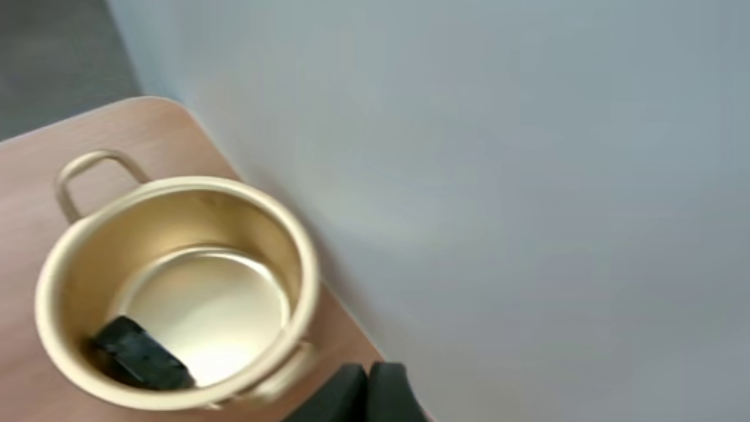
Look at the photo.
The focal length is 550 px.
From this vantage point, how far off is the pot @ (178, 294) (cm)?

41.3 centimetres.

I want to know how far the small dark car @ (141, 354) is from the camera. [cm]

32.6 centimetres.

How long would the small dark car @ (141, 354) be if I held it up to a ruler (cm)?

5.8 centimetres.

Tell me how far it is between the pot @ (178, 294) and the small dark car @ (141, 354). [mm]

93 millimetres.

